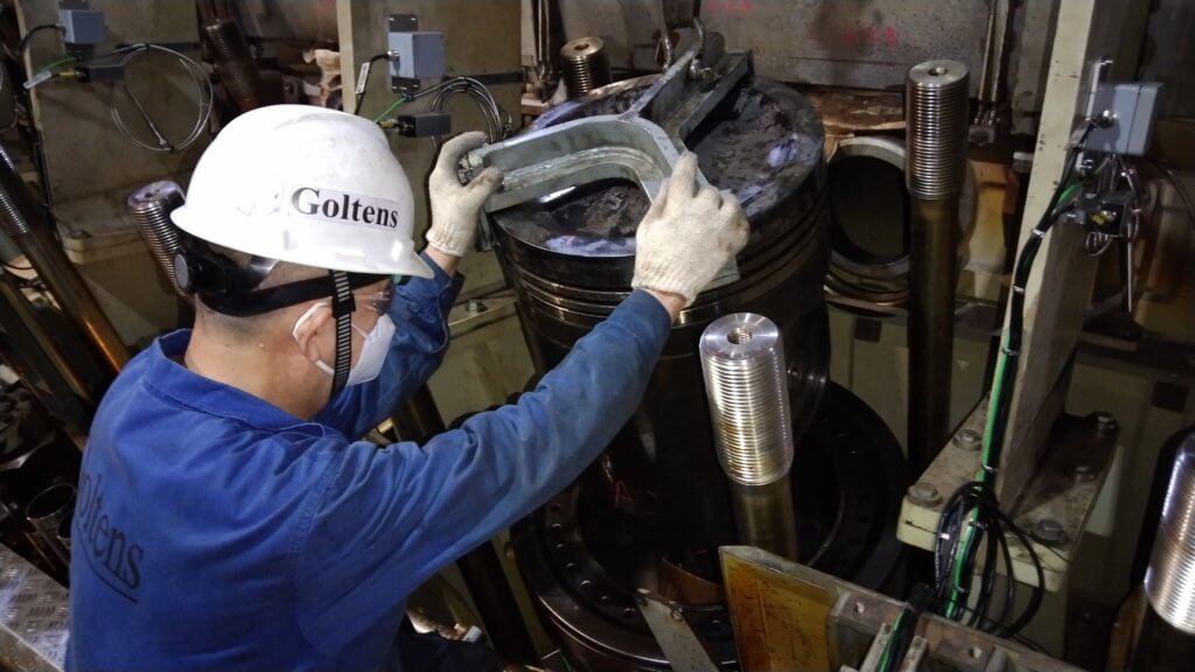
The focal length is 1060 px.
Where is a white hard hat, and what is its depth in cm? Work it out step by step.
Position in the image: (305, 191)
Edges: (195, 168), (412, 218)
Size in pixels = √((412 − 195)² + (218 − 168)²) = 223 px
Real size ≈ 24.9 cm
Distance from the camera = focal length × real size ÷ size in pixels = 1060 × 24.9 ÷ 223 = 118.4 cm
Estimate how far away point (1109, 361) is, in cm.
171.3
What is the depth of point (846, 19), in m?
1.775
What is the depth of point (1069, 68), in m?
1.018
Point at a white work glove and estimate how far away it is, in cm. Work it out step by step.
Position in the image: (687, 235)
Edges: (662, 291), (696, 155)
Size in pixels = √((696 − 662)² + (291 − 155)²) = 140 px
Real size ≈ 16.1 cm
Distance from the camera = focal length × real size ÷ size in pixels = 1060 × 16.1 ÷ 140 = 121.9 cm
